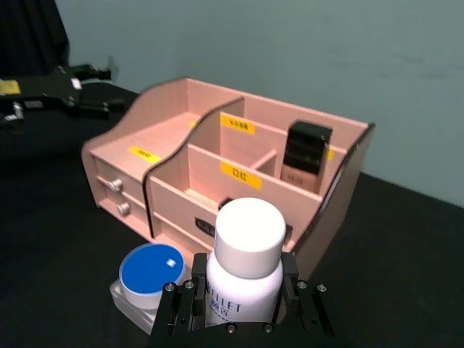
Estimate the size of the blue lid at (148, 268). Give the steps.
Physical size ≈ 5.3 cm
Endpoints: (119, 268), (183, 268)
Size in the image = 183 - 119 = 64 px
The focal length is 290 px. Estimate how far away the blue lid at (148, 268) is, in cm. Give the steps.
Distance = focal length × physical size / size in the image = 290 × 5.3 / 64 = 24.0 cm
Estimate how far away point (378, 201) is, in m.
0.41
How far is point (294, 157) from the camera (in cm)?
27.5
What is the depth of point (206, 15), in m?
0.56
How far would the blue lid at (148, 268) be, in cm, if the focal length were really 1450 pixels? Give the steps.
Distance = focal length × physical size / size in the image = 1450 × 5.3 / 64 = 120.1 cm
